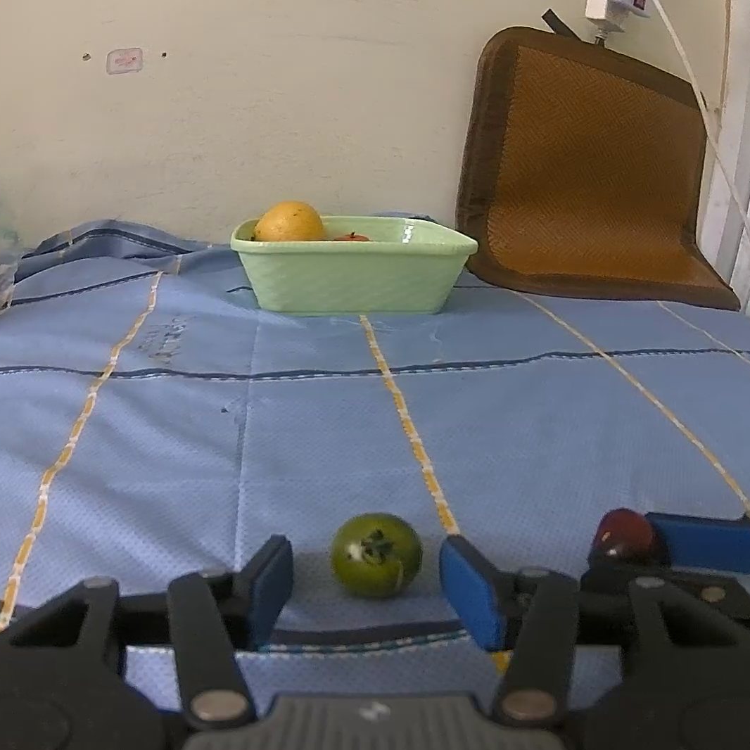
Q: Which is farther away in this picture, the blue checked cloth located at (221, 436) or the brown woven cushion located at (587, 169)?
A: the brown woven cushion
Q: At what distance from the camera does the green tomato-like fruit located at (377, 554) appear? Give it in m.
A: 0.15 m
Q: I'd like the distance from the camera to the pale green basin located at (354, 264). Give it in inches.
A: 13 in
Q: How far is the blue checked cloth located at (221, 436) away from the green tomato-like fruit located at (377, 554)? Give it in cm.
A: 11 cm
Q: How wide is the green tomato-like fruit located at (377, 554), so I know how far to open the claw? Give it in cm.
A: 3 cm
